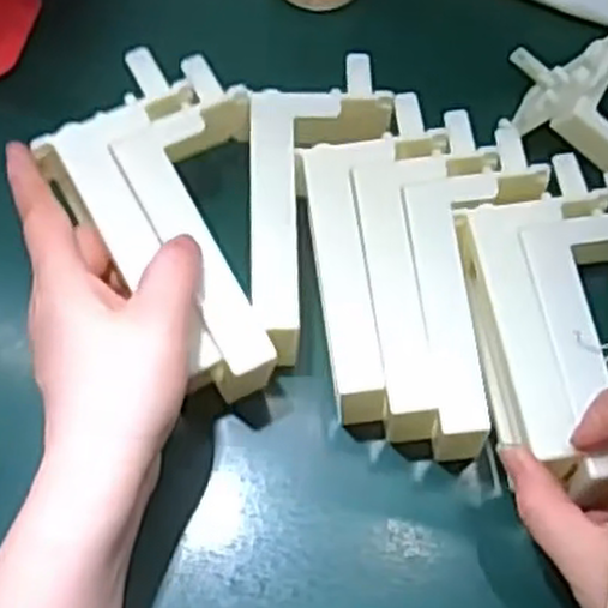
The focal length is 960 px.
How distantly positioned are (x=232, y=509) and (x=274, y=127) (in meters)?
0.177

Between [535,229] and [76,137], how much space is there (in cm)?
20.8

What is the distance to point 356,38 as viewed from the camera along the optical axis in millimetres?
541

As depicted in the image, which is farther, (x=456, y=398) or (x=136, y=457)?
(x=456, y=398)

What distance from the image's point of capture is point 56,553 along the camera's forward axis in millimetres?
339

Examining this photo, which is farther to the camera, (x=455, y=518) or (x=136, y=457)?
(x=455, y=518)

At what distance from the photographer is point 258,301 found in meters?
0.415

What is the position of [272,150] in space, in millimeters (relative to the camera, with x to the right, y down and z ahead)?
(-14, -71, 445)

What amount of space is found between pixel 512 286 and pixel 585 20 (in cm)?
19.1

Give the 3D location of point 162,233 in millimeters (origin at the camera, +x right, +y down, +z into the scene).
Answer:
(-61, -30, 411)

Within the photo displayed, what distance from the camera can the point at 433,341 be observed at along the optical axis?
1.357 feet

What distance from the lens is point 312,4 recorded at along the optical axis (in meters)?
0.541

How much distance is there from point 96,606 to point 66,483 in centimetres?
4.6

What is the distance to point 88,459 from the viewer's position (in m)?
0.349

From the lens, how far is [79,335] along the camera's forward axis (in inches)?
14.14

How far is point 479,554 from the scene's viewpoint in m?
0.423

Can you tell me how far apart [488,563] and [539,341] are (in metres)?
0.102

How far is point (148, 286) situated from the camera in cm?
37.4

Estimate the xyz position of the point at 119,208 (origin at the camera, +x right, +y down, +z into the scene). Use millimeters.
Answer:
(-80, -41, 416)

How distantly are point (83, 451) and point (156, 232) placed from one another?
4.18 inches

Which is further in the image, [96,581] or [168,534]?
[168,534]
